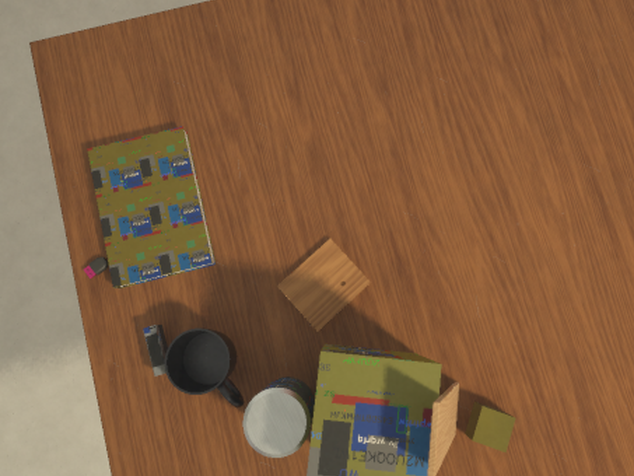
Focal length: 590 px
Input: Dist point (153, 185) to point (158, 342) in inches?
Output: 7 inches
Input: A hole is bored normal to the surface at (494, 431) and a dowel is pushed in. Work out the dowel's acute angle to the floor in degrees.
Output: 90°
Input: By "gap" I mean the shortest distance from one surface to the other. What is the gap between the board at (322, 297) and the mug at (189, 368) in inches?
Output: 3 inches
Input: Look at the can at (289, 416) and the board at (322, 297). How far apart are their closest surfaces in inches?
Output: 2 inches
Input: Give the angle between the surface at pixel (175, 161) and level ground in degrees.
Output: 0°
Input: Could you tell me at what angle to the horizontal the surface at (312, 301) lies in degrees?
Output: 0°
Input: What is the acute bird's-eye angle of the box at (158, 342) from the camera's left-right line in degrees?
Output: 74°
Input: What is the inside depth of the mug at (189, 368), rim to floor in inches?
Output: 2 inches
